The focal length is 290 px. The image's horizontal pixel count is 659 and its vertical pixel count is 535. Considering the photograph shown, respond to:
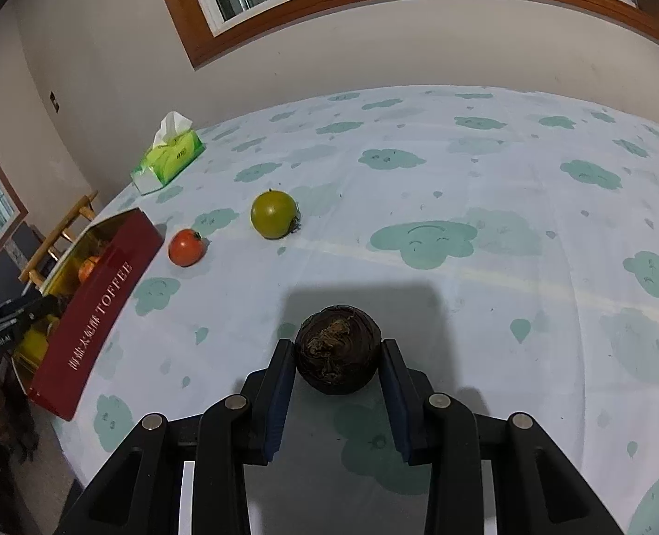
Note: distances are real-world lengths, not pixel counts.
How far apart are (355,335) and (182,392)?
0.117 metres

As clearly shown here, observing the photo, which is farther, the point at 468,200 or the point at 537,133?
the point at 537,133

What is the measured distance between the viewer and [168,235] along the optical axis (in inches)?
11.52

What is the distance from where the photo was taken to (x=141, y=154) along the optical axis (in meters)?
1.302

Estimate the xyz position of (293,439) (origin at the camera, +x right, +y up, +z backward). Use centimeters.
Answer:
(-1.7, -7.9, -11.4)

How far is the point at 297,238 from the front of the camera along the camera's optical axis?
0.694 ft

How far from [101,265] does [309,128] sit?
0.330m

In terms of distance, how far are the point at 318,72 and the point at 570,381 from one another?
862 mm

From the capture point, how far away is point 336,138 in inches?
13.04

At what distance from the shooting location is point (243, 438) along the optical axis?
64 mm

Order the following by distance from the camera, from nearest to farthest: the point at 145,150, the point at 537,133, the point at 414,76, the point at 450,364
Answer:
the point at 450,364
the point at 537,133
the point at 414,76
the point at 145,150

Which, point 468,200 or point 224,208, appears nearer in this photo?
point 468,200

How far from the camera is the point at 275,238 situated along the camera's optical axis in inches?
8.67

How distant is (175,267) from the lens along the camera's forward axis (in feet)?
0.787

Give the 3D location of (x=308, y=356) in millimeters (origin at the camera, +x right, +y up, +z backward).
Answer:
(-8, -35, -109)

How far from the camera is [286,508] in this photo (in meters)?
0.091

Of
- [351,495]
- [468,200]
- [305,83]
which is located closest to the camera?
[351,495]

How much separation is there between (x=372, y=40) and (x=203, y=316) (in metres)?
0.743

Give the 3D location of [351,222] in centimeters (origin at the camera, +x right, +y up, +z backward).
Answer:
(1.6, 3.3, -20.7)

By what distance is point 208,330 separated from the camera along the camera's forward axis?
17.5 cm

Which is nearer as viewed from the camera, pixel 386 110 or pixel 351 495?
pixel 351 495

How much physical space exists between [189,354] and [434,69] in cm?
75.7

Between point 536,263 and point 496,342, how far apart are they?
6.1 centimetres
